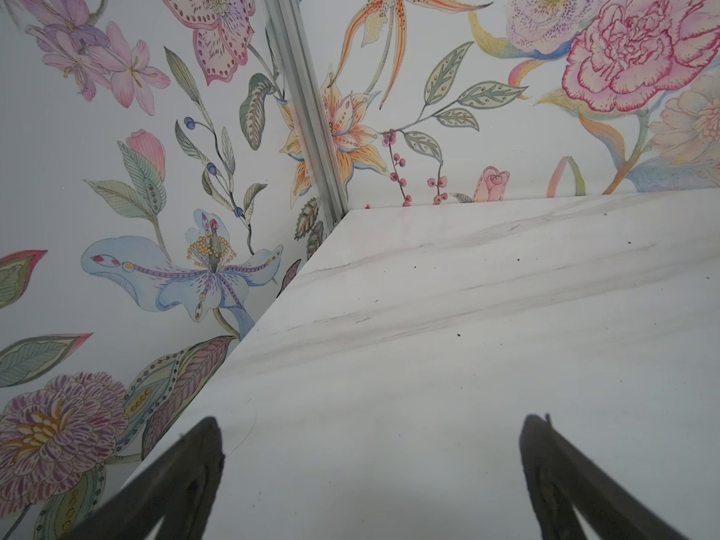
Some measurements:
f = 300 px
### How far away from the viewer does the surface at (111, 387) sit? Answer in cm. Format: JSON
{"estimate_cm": 27.7}

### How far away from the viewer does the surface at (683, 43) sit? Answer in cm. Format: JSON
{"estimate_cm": 33.0}

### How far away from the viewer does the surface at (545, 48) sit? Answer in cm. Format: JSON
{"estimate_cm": 37.5}

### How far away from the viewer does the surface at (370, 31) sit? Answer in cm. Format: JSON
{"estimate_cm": 43.2}

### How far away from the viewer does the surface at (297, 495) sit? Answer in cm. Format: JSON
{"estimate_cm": 19.2}

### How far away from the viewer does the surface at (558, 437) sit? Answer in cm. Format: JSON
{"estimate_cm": 7.9}

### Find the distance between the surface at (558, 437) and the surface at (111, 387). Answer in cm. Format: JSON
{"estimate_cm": 33.9}

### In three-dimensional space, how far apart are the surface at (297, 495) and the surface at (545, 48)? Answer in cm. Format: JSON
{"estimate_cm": 52.1}

